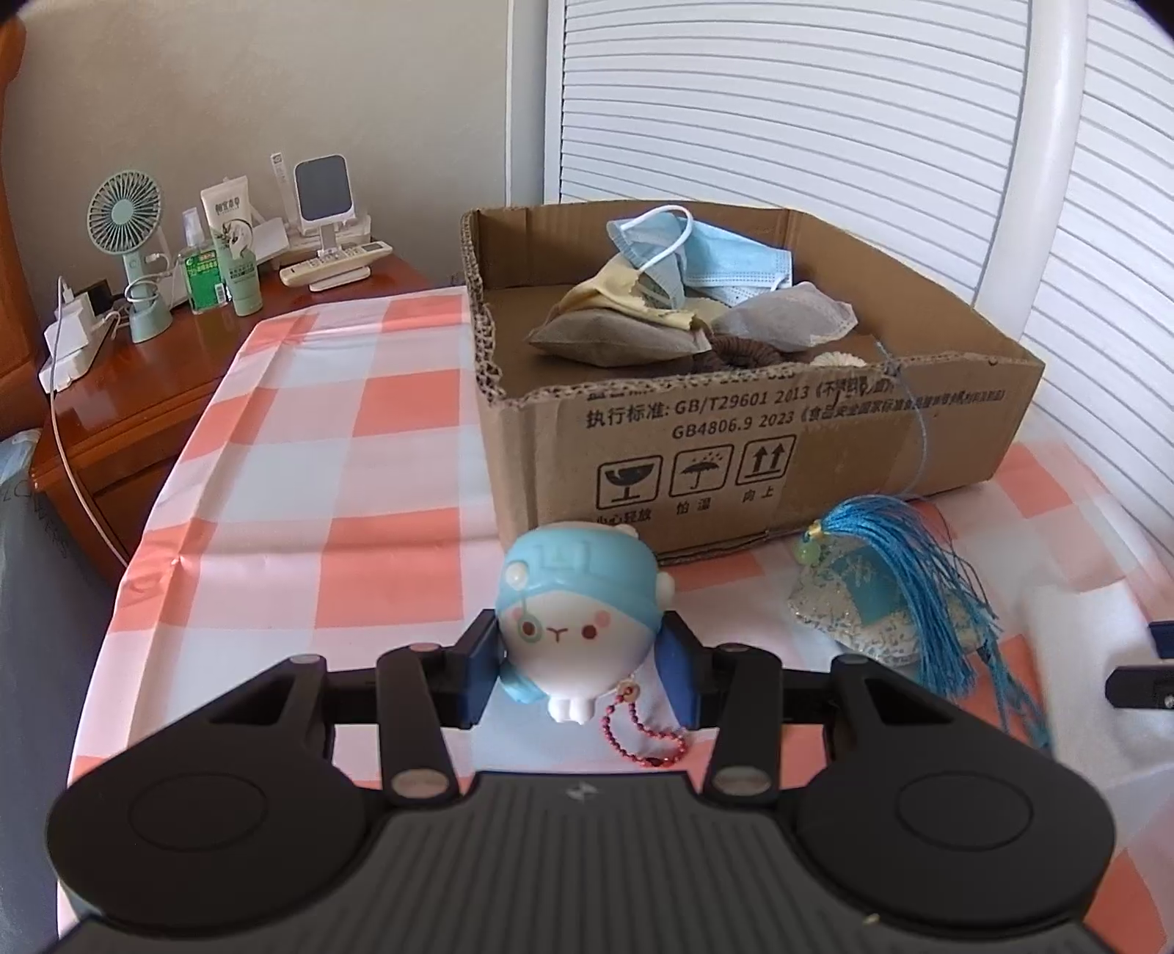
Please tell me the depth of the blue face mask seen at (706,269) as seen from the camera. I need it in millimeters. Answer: 344 millimeters
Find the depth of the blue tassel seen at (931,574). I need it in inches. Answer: 6.1 inches
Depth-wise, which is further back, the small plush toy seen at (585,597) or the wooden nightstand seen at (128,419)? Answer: The wooden nightstand
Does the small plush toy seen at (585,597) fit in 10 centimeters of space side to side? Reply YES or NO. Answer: YES
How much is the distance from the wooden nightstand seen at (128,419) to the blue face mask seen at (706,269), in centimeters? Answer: 50.1 centimeters
